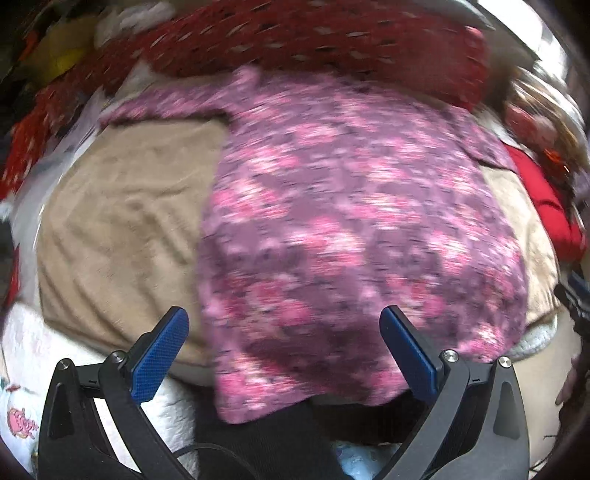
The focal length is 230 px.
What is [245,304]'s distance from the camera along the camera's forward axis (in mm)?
178

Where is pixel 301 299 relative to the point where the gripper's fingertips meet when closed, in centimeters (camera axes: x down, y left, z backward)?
(1.0, -1.4, -4.5)

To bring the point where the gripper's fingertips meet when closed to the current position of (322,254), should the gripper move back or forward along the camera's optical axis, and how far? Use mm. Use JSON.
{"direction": "forward", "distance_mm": 54}

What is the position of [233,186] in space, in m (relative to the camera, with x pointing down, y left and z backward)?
(-0.054, 0.049, -0.212)

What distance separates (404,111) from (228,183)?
370 millimetres

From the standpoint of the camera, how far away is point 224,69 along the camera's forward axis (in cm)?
44.6

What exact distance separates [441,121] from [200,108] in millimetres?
466

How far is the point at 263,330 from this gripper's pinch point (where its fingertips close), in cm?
6.0

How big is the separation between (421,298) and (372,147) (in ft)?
0.66

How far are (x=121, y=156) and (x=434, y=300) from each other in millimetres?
441

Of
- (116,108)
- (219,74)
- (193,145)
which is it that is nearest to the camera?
(193,145)

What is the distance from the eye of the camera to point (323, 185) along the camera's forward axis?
224mm

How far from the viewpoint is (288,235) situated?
192 millimetres

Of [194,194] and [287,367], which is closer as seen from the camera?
[287,367]

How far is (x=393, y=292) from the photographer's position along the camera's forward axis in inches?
7.04

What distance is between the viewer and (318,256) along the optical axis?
184mm

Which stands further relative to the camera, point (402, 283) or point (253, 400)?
point (402, 283)

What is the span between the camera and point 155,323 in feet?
0.58

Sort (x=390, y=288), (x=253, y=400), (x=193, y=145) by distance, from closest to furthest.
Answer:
1. (x=253, y=400)
2. (x=390, y=288)
3. (x=193, y=145)

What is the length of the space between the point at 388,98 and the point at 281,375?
0.50m

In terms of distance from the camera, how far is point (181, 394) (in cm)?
17.2

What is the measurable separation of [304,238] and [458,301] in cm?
17.7

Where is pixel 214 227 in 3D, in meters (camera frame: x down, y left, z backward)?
(-0.013, 0.060, -0.190)

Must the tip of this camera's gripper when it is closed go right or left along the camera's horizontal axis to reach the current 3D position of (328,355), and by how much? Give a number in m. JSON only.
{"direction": "right", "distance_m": 0.037}

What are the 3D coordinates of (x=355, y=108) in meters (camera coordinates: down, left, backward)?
(-0.226, -0.119, -0.323)

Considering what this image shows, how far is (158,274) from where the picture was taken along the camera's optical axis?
7.47 inches

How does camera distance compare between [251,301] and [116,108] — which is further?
[116,108]
